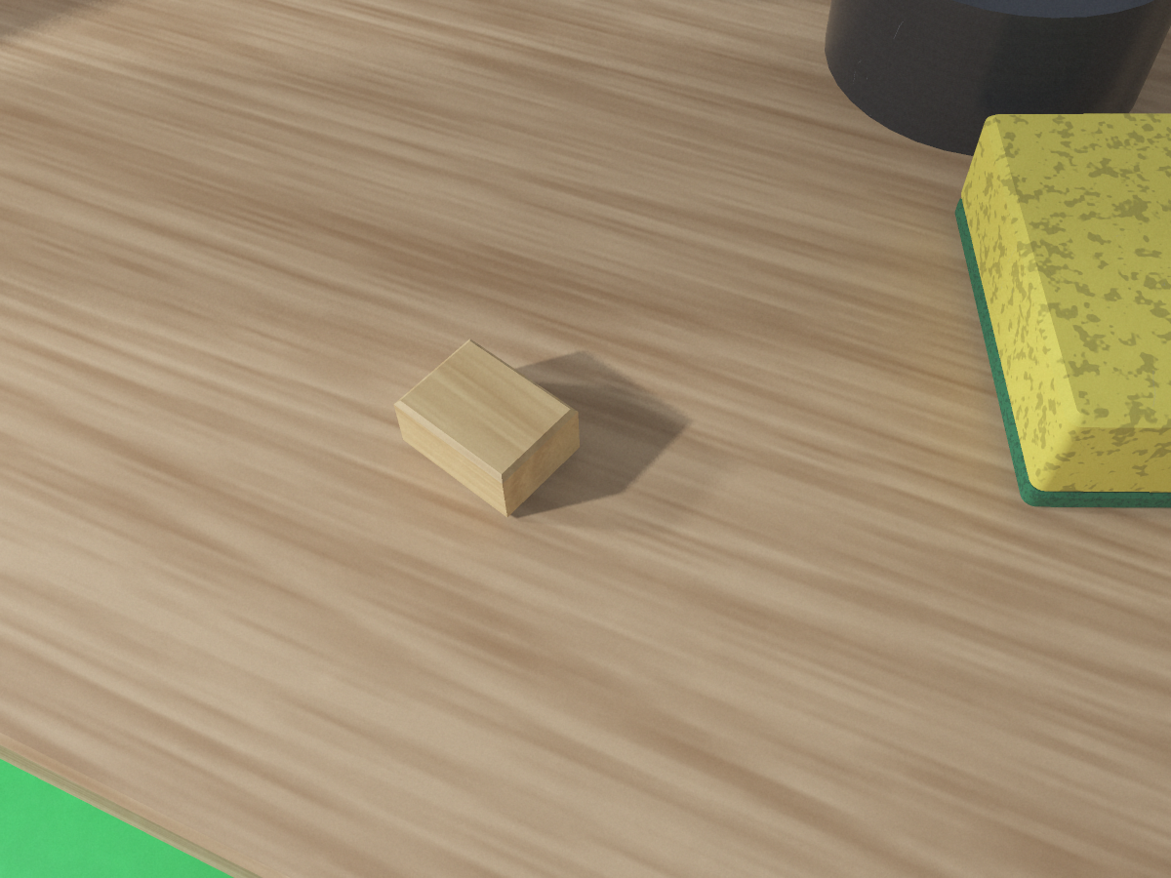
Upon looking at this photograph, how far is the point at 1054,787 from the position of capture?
0.758ft

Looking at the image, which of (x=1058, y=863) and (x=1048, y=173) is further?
(x=1048, y=173)

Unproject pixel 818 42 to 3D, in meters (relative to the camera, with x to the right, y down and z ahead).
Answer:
(0.077, -0.131, 0.372)

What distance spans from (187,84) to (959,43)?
0.784 ft

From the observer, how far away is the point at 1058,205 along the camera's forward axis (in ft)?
0.908

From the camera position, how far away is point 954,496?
271mm

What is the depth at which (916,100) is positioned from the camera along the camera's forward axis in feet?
1.094

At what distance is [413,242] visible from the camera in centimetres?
32.4

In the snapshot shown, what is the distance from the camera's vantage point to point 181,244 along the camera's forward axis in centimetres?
32.6

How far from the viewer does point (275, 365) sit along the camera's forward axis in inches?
11.78

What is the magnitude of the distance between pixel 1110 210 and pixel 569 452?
0.474 feet

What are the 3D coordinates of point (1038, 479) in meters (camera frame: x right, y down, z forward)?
(0.104, 0.009, 0.260)

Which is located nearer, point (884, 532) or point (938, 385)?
point (884, 532)

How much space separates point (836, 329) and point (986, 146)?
2.40 inches

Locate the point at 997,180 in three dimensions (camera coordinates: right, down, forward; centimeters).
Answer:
(10.5, -6.6, 28.7)

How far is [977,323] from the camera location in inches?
11.89

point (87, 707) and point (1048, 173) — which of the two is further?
point (1048, 173)

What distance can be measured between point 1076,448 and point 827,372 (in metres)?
0.067

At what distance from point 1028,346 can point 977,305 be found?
0.133ft

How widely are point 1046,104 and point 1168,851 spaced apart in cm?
20.3

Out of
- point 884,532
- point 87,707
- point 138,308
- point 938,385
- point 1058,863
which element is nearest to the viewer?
point 1058,863

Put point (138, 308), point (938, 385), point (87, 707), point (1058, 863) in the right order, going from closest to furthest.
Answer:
point (1058, 863) → point (87, 707) → point (938, 385) → point (138, 308)

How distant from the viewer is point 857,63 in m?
0.344
